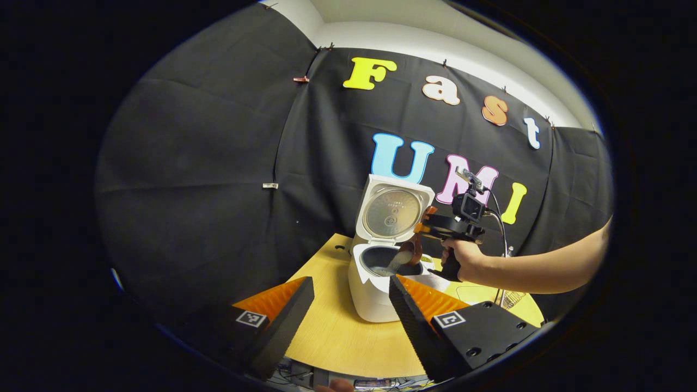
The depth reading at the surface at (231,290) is 67.8 cm.
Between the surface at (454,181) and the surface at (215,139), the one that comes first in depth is the surface at (215,139).
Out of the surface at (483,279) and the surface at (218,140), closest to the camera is the surface at (483,279).
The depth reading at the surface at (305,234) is 103.3 cm.
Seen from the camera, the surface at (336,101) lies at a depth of 82.9 cm.
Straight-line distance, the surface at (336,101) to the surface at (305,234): 91.3 cm.
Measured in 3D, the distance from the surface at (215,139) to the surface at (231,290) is 87.0 cm.
